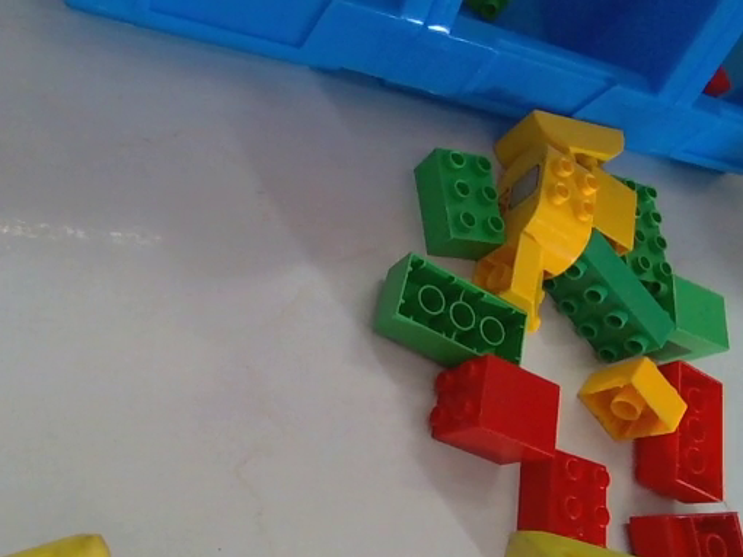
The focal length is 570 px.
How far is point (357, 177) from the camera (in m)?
0.27
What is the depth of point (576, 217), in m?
0.27
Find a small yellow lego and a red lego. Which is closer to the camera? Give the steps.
Small yellow lego: pixel (633, 400), depth ≈ 26.5 cm
Red lego: pixel (496, 411), depth ≈ 22.5 cm
Comparison: 22.5 < 26.5
Closer: red lego
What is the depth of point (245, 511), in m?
0.21
